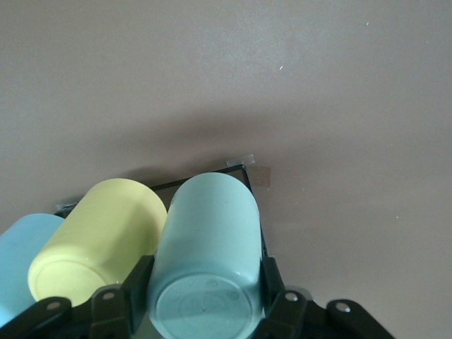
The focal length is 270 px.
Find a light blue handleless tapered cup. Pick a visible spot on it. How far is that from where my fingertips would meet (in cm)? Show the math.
Where the fingertips would meet: pixel (209, 270), depth ≈ 16.4 cm
Light blue handleless tapered cup: pixel (205, 287), depth ≈ 12.6 cm
Forward = object depth − fingertip depth = 12.6 − 16.4 = -3.8 cm
Right of the fingertips ≈ 0.0 cm
Down from the fingertips ≈ -0.5 cm
Straight-line distance = √(forward² + right² + down²) = √((-3.8)² + 0.0² + (-0.5)²) = 3.8 cm
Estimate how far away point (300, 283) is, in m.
0.347
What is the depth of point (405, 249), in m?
0.330
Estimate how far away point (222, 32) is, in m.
0.262
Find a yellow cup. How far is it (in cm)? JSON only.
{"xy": [114, 227], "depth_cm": 17.4}
